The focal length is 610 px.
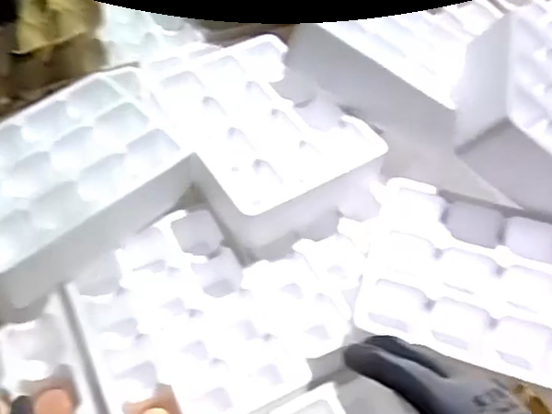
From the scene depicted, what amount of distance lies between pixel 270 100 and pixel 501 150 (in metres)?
0.265

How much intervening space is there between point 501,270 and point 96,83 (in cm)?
50.0

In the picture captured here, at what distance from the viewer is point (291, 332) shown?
673 millimetres

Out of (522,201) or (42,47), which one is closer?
(522,201)

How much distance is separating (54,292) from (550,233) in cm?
50.8

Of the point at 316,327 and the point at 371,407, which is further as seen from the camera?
the point at 316,327

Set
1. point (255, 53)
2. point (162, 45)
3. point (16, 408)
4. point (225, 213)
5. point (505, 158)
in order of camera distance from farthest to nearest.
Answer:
point (162, 45)
point (255, 53)
point (225, 213)
point (505, 158)
point (16, 408)

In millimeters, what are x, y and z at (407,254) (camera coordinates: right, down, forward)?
(131, 47, 617)

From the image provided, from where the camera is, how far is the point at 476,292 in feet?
1.974

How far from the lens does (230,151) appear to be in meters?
0.679

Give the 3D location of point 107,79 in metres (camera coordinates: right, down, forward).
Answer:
(-0.207, -0.156, 0.738)

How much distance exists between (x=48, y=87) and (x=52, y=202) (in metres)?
0.198

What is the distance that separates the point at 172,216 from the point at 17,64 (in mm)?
270

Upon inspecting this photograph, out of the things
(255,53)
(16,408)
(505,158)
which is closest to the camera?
(16,408)

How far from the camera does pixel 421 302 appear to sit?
1.871 feet

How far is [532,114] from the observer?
59.8 cm

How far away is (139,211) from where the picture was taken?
25.78 inches

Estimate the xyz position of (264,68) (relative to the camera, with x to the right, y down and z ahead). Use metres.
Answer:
(-0.015, -0.175, 0.770)

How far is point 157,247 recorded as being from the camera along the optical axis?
2.322ft

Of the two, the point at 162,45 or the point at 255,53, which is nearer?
the point at 255,53

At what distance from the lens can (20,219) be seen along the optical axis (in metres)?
0.605

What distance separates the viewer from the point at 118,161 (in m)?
0.654

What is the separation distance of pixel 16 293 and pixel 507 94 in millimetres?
510
